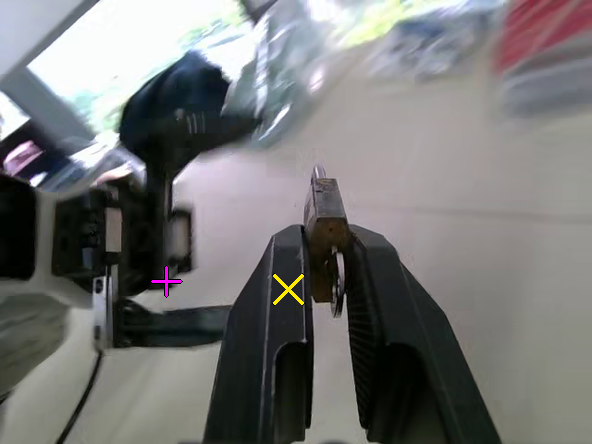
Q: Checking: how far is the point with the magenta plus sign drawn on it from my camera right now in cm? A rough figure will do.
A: 17 centimeters
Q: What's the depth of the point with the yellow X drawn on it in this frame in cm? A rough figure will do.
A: 7 centimeters
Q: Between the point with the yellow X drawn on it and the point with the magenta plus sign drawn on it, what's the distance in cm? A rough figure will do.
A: 12 centimeters
